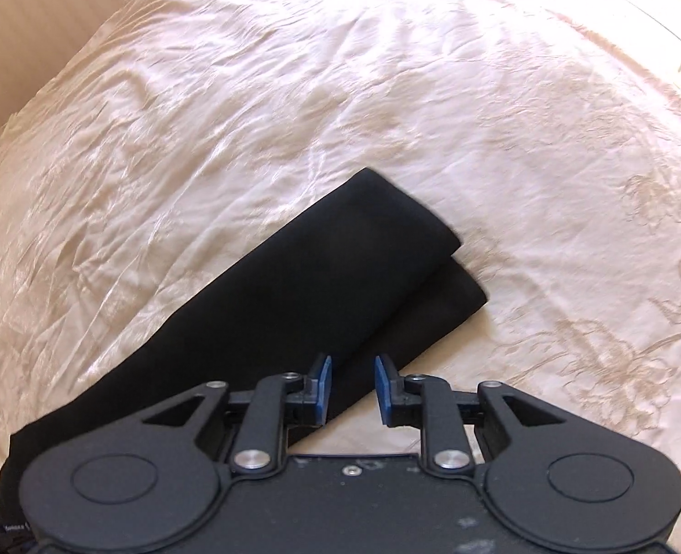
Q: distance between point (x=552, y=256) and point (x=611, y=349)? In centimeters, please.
about 7.6 cm
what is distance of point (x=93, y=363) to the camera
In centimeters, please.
about 26.7 cm
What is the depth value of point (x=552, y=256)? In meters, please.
about 0.198 m
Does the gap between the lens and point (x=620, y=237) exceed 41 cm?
no
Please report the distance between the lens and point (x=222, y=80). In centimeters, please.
about 35.6 cm
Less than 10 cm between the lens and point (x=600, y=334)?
no
